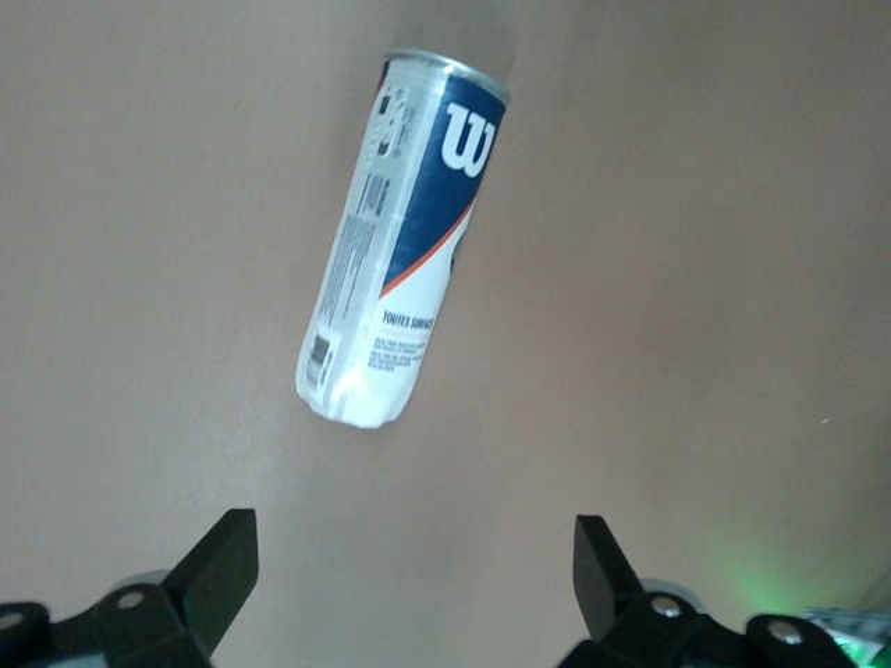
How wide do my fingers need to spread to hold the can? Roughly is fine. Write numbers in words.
three inches
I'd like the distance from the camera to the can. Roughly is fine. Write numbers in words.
twelve inches
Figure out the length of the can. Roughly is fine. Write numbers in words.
eight inches
